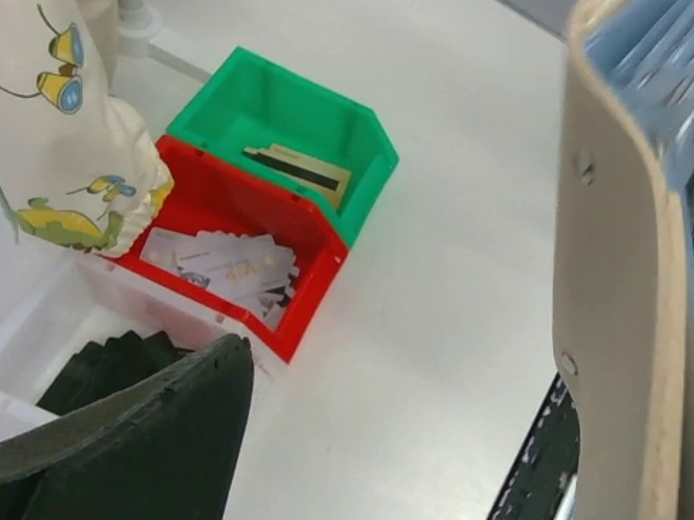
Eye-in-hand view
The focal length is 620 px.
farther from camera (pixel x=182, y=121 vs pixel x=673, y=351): Pixel x=182, y=121
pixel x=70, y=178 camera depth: 37.3 cm
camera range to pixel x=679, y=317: 6.7 cm
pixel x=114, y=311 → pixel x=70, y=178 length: 19.5 cm
